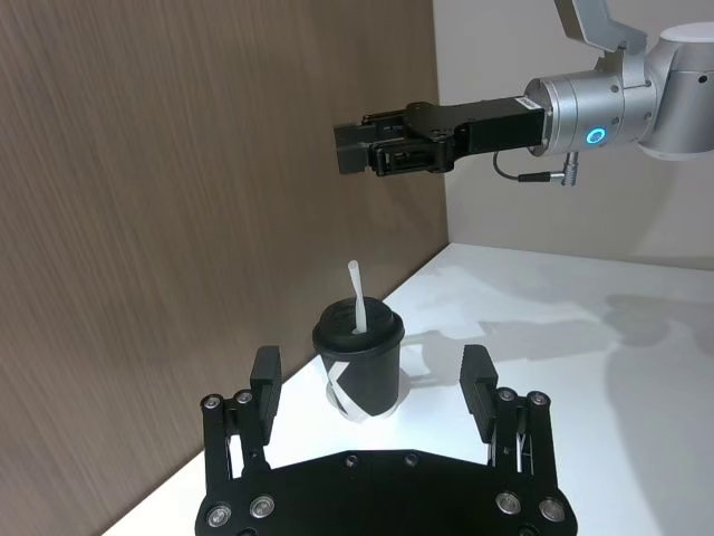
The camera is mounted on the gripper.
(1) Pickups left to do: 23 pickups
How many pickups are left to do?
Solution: There are 23 pickups left to do.
(2) Please report the distance between the lens and the cup near (359, 375). [mm]
Solution: 413
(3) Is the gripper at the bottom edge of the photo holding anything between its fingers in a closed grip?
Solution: No, its fingers are spread open.
(4) depth of the spot at (601, 475)
[mm]
Solution: 361
(5) For this image, determine the depth of the spot at (372, 58). [mm]
Solution: 589
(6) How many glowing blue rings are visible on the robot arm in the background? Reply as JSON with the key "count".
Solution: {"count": 1}
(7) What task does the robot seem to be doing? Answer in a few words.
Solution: Reaching for a drink
